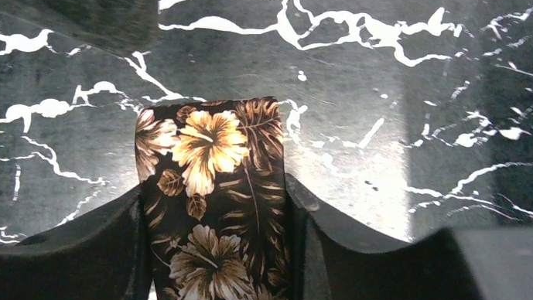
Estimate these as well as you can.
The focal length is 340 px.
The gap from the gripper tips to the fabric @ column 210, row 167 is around 4.1 cm.
